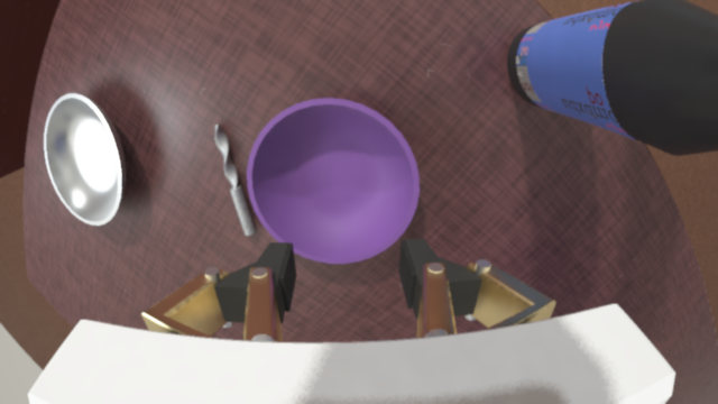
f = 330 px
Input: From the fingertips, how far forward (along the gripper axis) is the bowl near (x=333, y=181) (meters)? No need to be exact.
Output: About 0.08 m
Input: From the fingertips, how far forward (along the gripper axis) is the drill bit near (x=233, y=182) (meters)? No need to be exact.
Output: About 0.09 m
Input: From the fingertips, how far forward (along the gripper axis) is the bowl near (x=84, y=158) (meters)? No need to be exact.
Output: About 0.11 m
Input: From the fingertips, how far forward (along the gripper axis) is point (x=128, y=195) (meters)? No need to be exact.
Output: About 0.11 m
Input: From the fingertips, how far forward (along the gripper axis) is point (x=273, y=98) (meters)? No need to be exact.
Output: About 0.09 m
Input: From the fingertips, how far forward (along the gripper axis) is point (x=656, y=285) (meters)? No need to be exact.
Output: About 0.04 m
